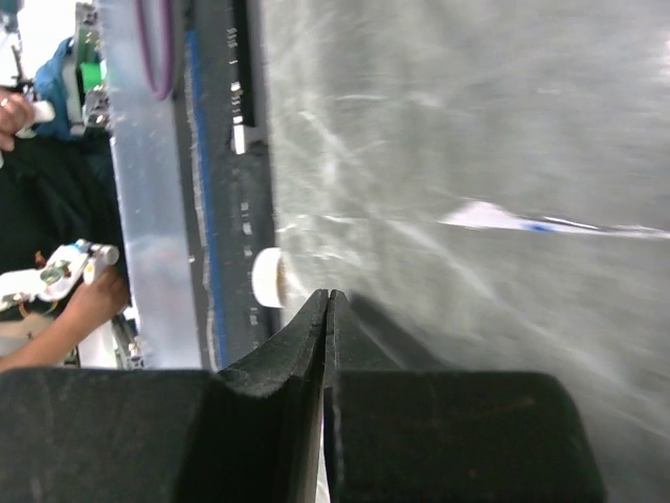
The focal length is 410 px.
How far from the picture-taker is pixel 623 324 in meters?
0.076

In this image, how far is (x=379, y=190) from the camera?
0.129 meters

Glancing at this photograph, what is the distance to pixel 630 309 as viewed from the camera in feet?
0.246

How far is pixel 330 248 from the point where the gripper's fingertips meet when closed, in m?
0.020

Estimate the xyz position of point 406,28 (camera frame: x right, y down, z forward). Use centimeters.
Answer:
(1.7, -6.0, 11.1)

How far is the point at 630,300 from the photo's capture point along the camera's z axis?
7.5 centimetres

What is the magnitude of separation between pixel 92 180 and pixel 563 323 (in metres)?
0.975

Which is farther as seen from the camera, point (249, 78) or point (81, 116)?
point (81, 116)

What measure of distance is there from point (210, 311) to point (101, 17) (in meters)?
0.513

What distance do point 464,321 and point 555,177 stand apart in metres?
0.043

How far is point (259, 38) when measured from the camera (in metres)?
0.184

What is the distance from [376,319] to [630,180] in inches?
3.37

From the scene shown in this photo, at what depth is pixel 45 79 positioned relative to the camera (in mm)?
750

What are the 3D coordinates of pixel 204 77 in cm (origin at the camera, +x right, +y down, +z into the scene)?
(-8.4, -10.4, 24.8)

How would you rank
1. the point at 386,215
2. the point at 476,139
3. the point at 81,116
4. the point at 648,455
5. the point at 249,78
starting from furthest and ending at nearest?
the point at 81,116, the point at 249,78, the point at 386,215, the point at 476,139, the point at 648,455

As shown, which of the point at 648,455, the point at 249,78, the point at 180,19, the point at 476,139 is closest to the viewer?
the point at 648,455

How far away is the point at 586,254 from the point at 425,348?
5.5 centimetres

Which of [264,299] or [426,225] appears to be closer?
[426,225]

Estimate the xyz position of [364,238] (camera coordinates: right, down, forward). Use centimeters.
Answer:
(0.7, -0.4, 13.9)

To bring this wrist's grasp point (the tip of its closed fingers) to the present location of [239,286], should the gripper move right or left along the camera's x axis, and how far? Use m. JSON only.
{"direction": "left", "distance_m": 0.056}

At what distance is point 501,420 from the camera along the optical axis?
0.031 m

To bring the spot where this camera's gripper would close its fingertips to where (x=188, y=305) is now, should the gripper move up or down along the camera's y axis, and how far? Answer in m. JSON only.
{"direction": "down", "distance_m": 0.029}

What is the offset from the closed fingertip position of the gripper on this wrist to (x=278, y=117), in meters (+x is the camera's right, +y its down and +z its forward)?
(-0.022, -0.075, 0.029)

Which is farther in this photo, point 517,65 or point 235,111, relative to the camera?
point 235,111

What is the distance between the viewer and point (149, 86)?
0.365 m

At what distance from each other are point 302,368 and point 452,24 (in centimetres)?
8.7

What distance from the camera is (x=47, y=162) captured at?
0.818 m
